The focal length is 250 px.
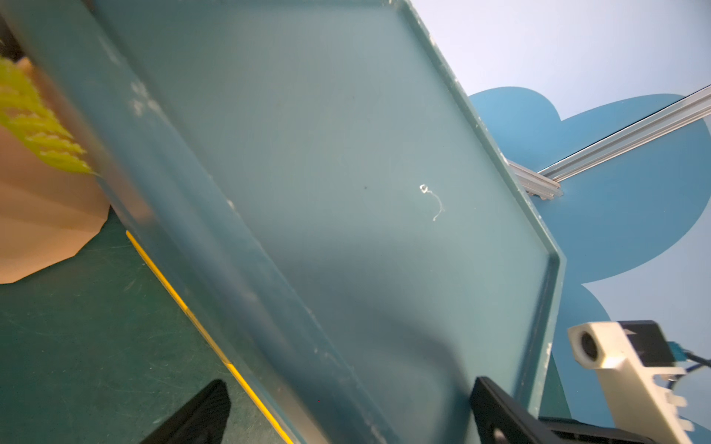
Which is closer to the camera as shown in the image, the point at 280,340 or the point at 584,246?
the point at 280,340

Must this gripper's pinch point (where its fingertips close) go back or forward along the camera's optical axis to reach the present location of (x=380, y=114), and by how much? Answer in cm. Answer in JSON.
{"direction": "forward", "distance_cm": 2.7}

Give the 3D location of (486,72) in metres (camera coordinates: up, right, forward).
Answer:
(0.225, 0.204, 0.383)

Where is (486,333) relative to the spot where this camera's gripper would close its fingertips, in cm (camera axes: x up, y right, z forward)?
(0.2, 6.5, 2.7)

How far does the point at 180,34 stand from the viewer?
7.4 centimetres

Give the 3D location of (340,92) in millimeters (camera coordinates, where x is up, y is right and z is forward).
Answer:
(56, -6, 109)

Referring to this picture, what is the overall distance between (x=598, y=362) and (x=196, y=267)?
0.257 meters

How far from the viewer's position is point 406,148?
127mm

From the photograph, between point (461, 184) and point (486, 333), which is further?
point (461, 184)

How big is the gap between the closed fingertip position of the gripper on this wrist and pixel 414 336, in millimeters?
26

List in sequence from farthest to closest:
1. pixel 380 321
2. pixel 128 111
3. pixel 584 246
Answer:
pixel 584 246 > pixel 380 321 > pixel 128 111

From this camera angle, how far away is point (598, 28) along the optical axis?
33.8cm

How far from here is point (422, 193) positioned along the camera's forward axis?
126mm

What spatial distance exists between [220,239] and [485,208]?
5.75 inches

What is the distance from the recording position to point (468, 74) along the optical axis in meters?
0.382

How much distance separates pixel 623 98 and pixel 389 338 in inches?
24.89

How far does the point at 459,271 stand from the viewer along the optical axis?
126 millimetres

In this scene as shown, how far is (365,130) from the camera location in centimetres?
11.3

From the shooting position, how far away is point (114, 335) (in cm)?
20.4

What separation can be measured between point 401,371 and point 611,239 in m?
0.716

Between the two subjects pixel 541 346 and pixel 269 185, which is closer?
pixel 269 185

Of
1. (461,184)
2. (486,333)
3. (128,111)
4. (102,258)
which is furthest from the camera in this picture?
(102,258)

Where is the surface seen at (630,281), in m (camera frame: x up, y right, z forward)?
(-0.103, 0.584, 0.523)

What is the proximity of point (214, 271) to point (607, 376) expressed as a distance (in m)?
0.267

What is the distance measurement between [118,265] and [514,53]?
534mm

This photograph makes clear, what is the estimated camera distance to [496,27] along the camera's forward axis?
12.95 inches

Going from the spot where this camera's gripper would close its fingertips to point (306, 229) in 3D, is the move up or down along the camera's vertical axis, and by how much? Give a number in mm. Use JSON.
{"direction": "up", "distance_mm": 50}
